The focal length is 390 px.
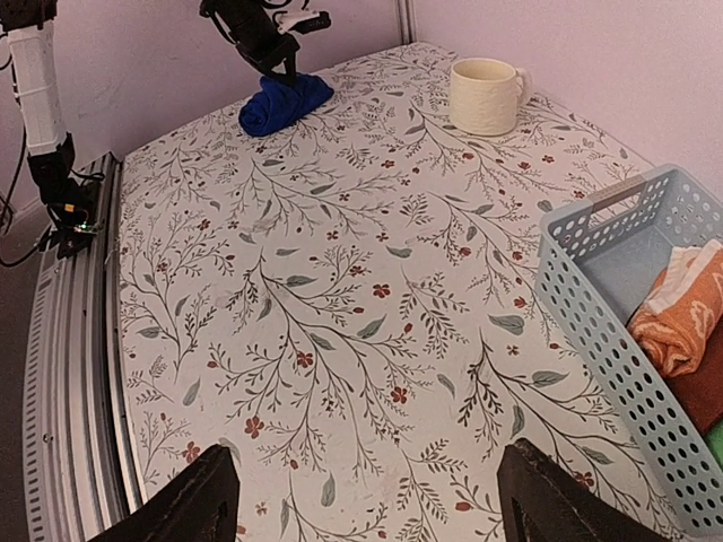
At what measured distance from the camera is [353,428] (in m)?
0.282

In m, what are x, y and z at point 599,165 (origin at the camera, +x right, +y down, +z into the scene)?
(0.313, -0.137, 0.434)

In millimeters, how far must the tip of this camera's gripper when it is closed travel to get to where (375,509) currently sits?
190

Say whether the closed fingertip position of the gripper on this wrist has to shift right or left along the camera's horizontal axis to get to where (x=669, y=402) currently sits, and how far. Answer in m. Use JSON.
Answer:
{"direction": "right", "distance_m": 0.187}

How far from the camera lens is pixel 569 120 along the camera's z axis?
0.508 metres

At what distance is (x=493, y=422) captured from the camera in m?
0.268

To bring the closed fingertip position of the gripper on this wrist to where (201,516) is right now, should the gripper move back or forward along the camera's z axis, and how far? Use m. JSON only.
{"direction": "back", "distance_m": 0.023}

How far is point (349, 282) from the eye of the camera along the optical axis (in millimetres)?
373

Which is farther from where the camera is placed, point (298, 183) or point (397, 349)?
point (298, 183)

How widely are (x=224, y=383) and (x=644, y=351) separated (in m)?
0.355

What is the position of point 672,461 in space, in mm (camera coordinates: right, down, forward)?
(215, 134, 184)

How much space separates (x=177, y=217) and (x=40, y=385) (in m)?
0.293

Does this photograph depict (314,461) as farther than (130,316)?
No

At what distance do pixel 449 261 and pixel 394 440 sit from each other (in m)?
0.180

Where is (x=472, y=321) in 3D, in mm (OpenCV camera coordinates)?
(95, 46, 326)

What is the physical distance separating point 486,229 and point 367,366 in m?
0.191

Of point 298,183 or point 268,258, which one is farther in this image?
point 298,183

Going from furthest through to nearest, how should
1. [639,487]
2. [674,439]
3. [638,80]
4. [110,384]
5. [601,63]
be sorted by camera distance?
[601,63], [638,80], [110,384], [639,487], [674,439]

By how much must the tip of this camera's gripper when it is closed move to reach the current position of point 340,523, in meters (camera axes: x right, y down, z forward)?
(-0.018, 0.131, 0.142)

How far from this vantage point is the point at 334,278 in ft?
1.240

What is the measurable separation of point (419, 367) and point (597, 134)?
1.457 feet

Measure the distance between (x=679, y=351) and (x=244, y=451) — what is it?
34.5 centimetres

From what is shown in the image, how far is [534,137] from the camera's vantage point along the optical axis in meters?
0.486

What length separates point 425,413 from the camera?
0.925ft

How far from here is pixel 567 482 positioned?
0.066 meters

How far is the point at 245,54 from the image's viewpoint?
0.484 metres

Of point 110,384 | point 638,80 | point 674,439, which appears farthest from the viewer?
point 638,80
